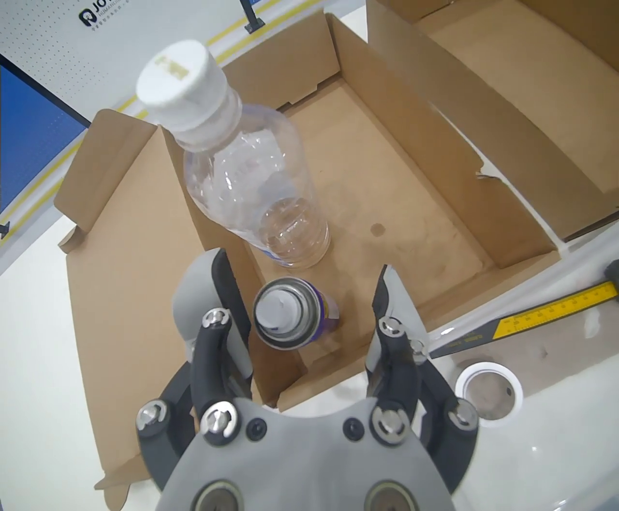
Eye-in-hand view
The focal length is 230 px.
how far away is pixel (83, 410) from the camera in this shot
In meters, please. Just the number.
0.274
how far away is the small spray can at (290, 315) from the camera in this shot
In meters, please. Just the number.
0.123
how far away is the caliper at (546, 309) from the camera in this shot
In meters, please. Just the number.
0.173
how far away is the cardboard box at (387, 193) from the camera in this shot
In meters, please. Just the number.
0.235
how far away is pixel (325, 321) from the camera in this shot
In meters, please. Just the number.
0.152
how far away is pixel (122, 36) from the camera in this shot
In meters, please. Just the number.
1.364
